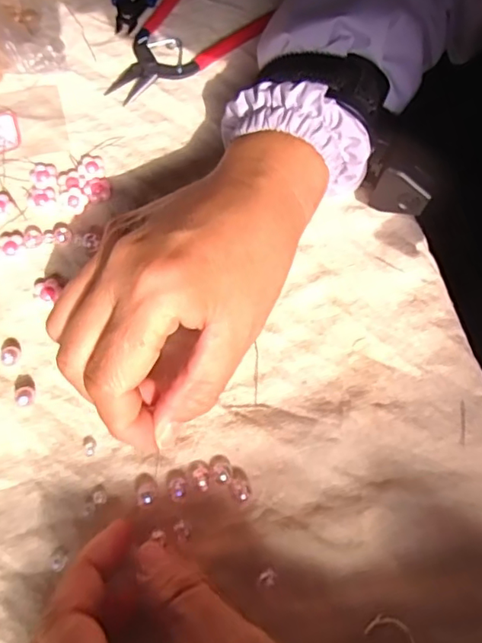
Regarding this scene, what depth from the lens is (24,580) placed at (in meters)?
0.255

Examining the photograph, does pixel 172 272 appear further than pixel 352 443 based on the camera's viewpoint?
No

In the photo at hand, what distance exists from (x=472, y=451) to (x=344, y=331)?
8.0 cm

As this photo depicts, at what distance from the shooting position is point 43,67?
1.013 ft

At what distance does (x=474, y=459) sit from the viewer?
28.1 centimetres

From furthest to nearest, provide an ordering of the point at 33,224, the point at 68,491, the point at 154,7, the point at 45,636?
the point at 154,7
the point at 33,224
the point at 68,491
the point at 45,636

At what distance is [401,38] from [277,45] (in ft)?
0.223

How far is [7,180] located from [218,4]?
0.647 ft

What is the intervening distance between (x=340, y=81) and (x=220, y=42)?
0.121 meters

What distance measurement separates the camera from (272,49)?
285 millimetres

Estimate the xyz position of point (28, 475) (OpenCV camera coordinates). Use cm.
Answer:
(-9.7, 6.7, 26.5)

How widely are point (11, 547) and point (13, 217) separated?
0.161 metres

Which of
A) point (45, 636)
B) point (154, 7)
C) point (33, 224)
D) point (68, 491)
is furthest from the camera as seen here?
point (154, 7)

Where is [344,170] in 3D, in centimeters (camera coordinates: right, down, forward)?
(5.6, -8.2, 28.2)

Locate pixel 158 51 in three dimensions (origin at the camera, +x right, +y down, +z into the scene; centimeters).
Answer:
(-5.6, -18.4, 34.0)

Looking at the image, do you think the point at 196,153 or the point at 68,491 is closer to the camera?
the point at 68,491

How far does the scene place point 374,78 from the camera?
0.270m

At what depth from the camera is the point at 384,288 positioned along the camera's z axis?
303 mm

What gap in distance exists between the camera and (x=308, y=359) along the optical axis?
0.290m

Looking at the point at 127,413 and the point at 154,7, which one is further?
the point at 154,7

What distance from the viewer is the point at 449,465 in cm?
28.0

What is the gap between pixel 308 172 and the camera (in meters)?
0.260

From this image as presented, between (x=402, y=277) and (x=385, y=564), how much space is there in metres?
0.137
